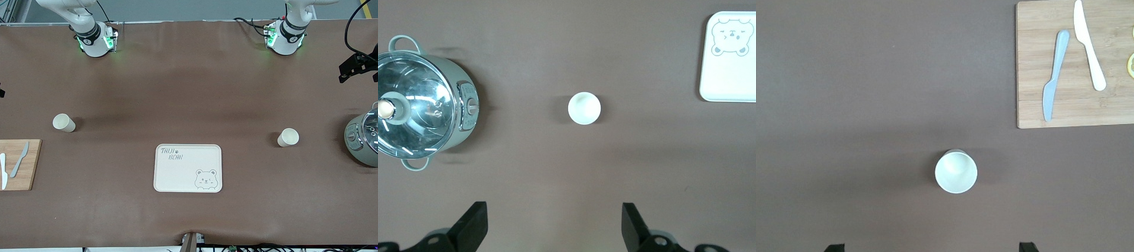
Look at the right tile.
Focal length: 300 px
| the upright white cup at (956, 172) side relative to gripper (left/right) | Right |
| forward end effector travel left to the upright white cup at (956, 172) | 0.426 m |
